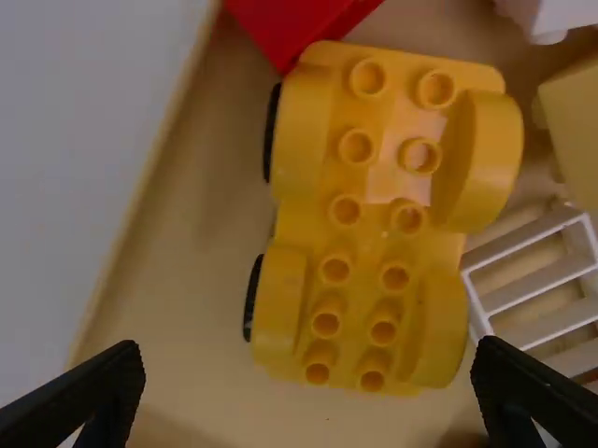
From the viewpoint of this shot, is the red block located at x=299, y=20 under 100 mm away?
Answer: Yep.
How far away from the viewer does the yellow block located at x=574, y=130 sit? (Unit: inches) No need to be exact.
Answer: 3
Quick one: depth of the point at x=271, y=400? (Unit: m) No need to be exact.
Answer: 0.14
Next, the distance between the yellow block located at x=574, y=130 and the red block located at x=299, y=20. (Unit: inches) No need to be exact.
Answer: 3
